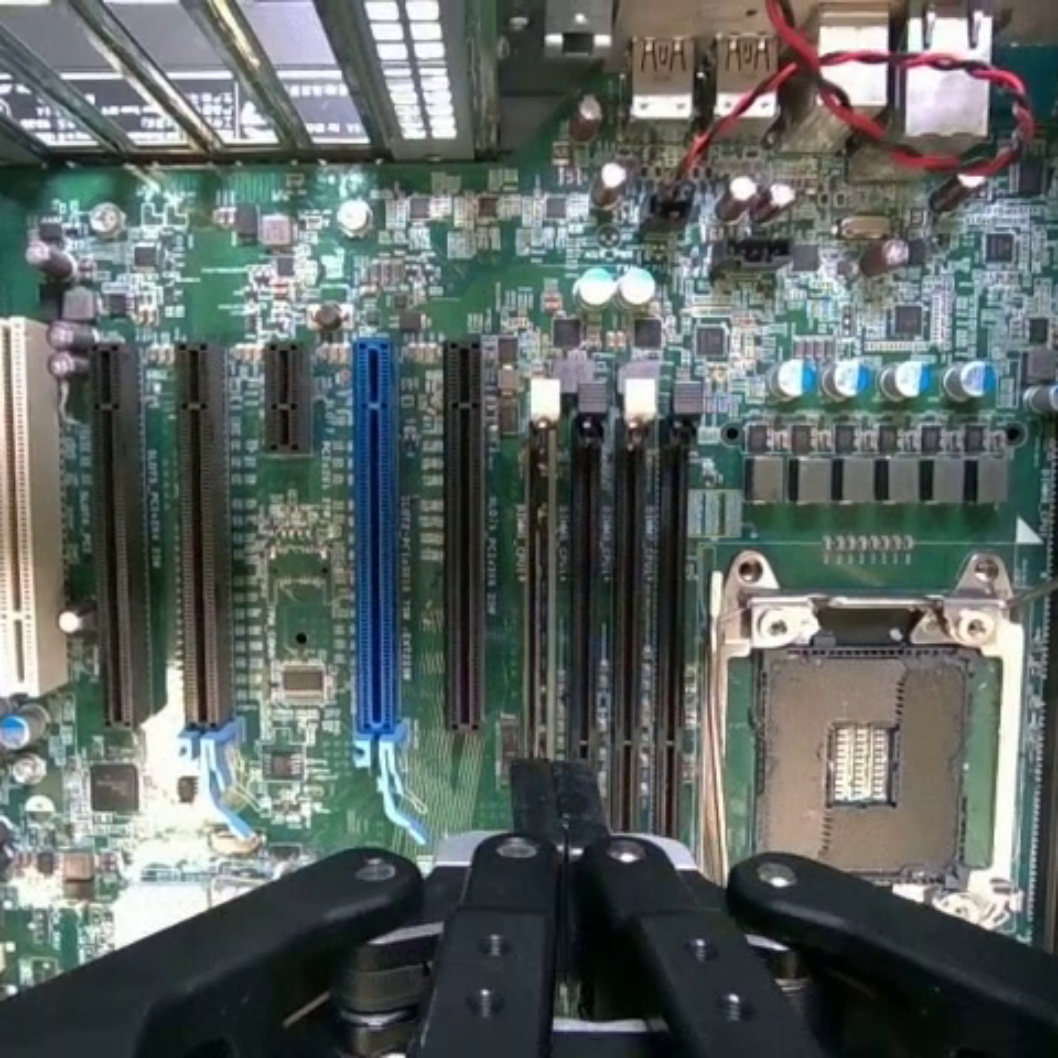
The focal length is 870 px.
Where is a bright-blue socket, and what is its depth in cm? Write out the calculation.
Location: (371, 543)
Endpoints: (374, 338), (374, 741)
Span in pixels = 741 − 338 = 403 px
Actual span ≈ 9.2 cm
Depth = focal length × actual span ÷ span in pixels = 870 × 9.2 ÷ 403 = 19.9 cm
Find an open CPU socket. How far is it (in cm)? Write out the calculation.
Location: (867, 750)
Endpoints: (714, 735), (1022, 741)
Span in pixels = √((1022 − 714)² + (741 − 735)²) = 308 px
Actual span ≈ 7.5 cm
Depth = focal length × actual span ÷ span in pixels = 870 × 7.5 ÷ 308 = 21.2 cm
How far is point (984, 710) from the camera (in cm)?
20.7
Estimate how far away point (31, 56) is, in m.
0.155
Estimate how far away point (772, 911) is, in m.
0.097
